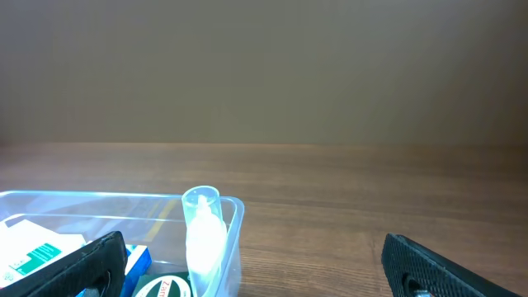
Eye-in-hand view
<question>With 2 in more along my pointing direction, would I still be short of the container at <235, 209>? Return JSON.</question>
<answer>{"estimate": true}</answer>
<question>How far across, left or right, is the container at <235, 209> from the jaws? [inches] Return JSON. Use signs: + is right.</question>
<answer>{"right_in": -1.1}</answer>
